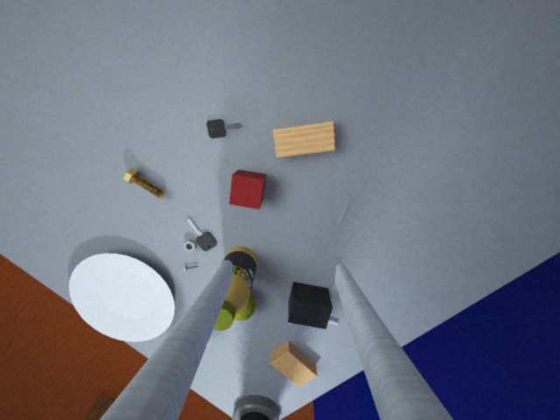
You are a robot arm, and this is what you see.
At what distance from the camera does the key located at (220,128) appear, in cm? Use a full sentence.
Seen from the camera, the key located at (220,128) lies at a depth of 30.6 centimeters.
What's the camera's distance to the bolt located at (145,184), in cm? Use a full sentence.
Relative to the camera, the bolt located at (145,184) sits at a depth of 32.3 centimeters.
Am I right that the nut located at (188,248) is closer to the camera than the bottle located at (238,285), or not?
No.
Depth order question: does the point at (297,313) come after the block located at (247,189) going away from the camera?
Yes.
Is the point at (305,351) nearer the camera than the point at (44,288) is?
Yes.
